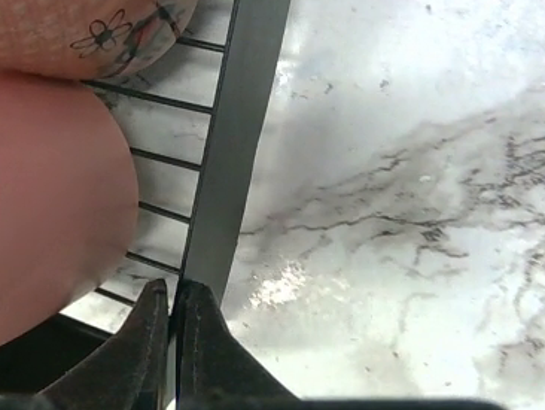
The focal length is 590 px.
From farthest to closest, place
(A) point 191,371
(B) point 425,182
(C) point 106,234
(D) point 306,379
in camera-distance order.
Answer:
(D) point 306,379
(B) point 425,182
(C) point 106,234
(A) point 191,371

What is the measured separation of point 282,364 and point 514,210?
0.093m

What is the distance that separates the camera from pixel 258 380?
8.5 centimetres

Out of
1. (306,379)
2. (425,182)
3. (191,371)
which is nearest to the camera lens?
(191,371)

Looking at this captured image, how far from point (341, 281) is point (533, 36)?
0.303ft

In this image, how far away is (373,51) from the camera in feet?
0.601

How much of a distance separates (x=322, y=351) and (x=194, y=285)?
83 millimetres

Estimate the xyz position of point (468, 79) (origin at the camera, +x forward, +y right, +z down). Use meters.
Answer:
(0.178, 0.057, -0.036)

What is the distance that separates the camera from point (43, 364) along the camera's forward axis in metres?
0.175

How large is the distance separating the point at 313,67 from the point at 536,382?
0.400ft

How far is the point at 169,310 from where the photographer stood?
0.128 m

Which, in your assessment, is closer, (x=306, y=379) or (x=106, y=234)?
(x=106, y=234)

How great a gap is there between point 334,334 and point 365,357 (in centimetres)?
1.3

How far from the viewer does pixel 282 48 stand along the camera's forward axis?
0.621 ft

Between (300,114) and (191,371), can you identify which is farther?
(300,114)

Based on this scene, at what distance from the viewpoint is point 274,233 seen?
0.203m

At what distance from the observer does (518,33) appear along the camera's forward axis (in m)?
0.173

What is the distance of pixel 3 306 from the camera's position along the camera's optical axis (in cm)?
13.0

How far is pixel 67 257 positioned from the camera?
0.149m

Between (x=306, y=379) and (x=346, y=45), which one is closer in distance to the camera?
(x=346, y=45)

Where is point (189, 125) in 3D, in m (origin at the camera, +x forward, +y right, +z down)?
(0.202, -0.029, -0.027)

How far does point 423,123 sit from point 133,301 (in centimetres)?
12.3

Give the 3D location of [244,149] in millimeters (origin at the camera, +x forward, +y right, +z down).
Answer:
(185, -9, -17)
